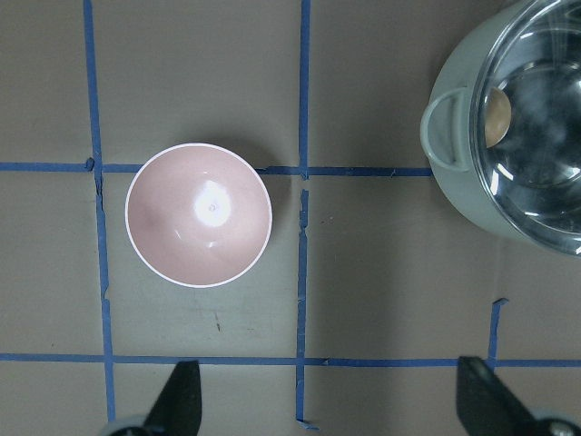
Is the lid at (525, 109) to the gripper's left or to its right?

right

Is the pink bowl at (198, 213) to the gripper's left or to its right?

left

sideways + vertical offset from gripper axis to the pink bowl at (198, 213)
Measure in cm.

left by 12.3 centimeters, then up by 3.0 centimeters

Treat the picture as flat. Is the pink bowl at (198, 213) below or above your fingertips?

above

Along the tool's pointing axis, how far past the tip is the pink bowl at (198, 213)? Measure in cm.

33.2 centimeters

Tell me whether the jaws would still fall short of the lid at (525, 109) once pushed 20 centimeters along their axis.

yes

